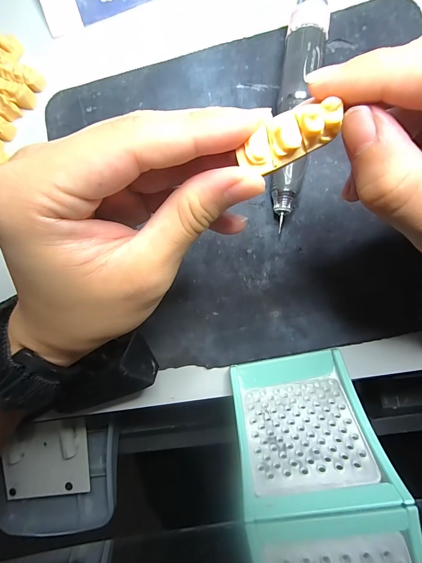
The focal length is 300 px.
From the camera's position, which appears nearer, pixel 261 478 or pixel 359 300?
pixel 261 478

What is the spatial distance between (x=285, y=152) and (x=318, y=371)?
0.149 m

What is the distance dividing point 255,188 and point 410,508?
0.489 feet

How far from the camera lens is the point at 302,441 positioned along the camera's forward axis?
16.9 centimetres

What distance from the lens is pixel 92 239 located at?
0.109 m

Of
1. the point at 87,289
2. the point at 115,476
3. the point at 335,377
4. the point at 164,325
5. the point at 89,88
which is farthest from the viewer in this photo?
the point at 115,476

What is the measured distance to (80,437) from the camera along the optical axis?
292 mm

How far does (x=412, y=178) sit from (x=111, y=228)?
0.341ft

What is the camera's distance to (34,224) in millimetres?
95

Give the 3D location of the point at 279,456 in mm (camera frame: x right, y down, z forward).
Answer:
(38, 98, 165)

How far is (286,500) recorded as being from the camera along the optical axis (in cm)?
14.1

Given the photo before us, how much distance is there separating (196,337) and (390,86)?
0.174 metres

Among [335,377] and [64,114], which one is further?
[64,114]

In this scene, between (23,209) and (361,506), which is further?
(361,506)

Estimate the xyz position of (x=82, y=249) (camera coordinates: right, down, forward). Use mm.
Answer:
(-46, -11, 106)

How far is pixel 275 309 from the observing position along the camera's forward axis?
0.210 meters

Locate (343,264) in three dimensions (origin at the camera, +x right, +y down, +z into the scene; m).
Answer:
(0.091, -0.012, 0.204)

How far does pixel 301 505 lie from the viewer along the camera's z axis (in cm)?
13.8

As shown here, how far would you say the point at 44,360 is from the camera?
141mm

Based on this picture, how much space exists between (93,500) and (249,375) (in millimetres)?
243

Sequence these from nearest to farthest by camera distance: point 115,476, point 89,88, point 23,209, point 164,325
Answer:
1. point 23,209
2. point 164,325
3. point 89,88
4. point 115,476

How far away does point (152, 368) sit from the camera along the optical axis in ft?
0.636
